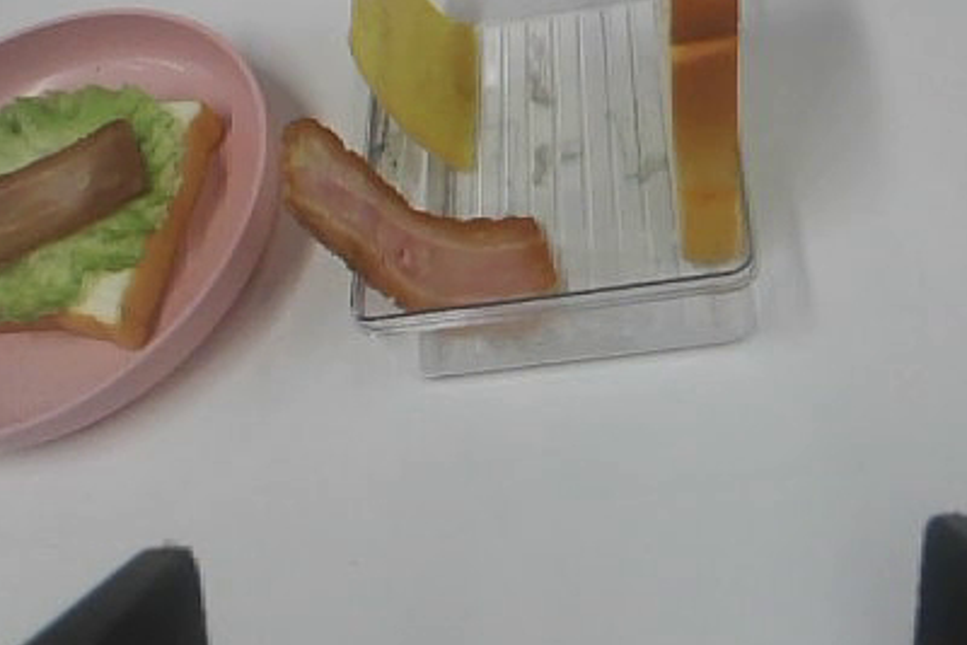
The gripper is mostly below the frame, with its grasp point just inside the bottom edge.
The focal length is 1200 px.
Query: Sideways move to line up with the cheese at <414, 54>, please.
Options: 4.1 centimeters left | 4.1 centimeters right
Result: 4.1 centimeters left
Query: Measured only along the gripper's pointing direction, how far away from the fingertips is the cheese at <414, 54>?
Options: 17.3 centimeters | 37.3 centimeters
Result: 37.3 centimeters
